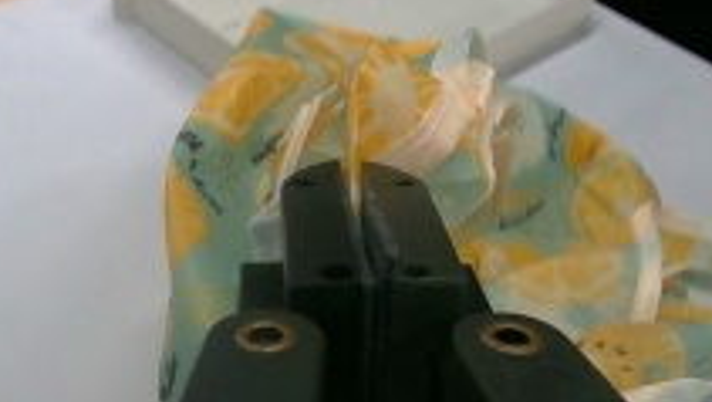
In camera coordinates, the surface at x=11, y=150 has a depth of 36.1 centimeters.
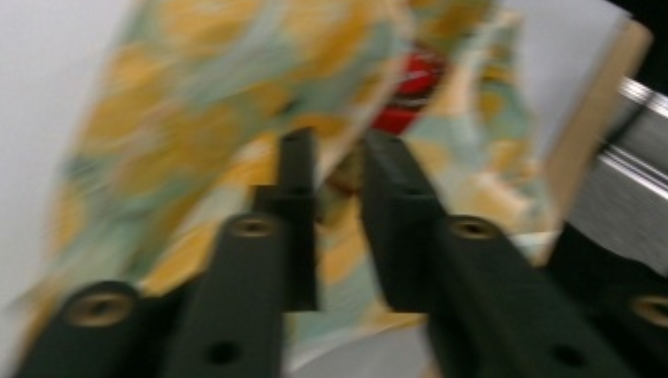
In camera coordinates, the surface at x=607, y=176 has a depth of 117.0 centimeters.
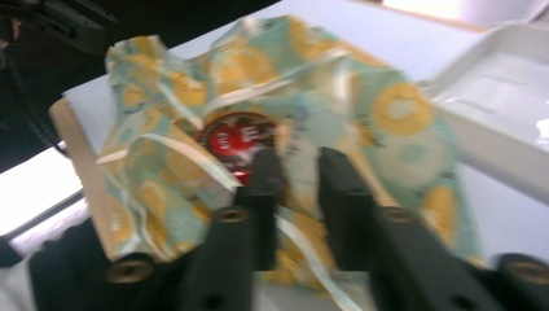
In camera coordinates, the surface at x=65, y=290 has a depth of 29.9 centimeters.
